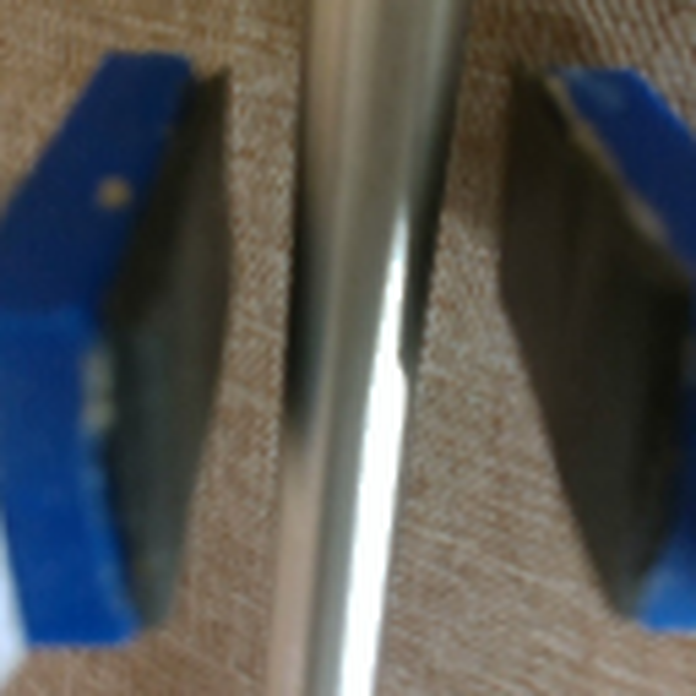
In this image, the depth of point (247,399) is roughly 30.8 centimetres.
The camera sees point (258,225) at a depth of 28.0 centimetres.
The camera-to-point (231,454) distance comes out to 31.9 centimetres.
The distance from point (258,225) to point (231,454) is 8.8 centimetres.
